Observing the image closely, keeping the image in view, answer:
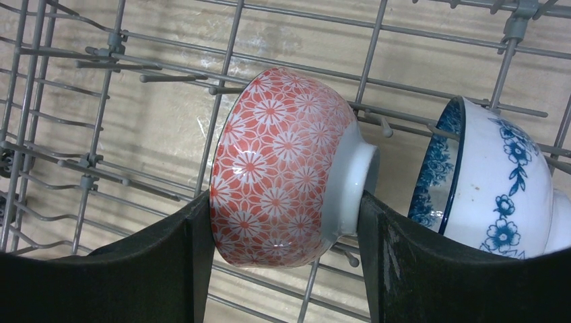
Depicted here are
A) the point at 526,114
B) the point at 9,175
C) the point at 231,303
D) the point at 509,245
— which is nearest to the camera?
the point at 231,303

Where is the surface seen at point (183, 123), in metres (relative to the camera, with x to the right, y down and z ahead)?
(-0.103, -0.041, 0.279)

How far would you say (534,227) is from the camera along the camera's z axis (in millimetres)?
106

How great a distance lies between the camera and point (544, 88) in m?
0.219

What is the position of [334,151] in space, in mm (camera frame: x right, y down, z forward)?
(18, -6, 124)

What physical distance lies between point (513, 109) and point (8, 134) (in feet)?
1.488

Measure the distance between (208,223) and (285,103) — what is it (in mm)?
60

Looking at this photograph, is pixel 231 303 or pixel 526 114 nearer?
pixel 231 303

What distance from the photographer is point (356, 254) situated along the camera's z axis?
0.071 m

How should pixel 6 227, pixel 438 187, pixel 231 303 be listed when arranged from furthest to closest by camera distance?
1. pixel 6 227
2. pixel 438 187
3. pixel 231 303

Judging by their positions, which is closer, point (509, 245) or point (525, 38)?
point (509, 245)

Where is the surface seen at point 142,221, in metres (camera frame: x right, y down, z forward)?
(-0.147, 0.054, 0.288)

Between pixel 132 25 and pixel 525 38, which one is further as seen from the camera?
pixel 132 25

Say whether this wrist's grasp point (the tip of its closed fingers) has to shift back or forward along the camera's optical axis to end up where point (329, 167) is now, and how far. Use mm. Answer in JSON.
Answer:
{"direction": "back", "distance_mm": 28}

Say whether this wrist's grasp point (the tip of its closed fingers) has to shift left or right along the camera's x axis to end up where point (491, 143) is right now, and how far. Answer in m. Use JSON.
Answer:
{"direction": "right", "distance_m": 0.080}

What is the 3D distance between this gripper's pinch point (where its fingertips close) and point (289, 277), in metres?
0.138

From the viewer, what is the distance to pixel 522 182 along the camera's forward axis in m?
0.108

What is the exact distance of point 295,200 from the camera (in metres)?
0.118

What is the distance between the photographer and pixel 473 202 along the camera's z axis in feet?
0.346

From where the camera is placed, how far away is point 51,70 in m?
0.306

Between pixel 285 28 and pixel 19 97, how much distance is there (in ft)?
0.993

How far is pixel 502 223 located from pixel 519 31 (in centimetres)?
15.2

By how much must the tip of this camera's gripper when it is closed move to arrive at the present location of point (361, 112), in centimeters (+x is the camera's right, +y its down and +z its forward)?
(5.8, -5.9, 8.5)

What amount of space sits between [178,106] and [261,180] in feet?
0.653

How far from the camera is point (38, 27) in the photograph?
0.222 m

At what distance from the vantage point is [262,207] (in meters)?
0.118

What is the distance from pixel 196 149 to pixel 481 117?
22.9 cm
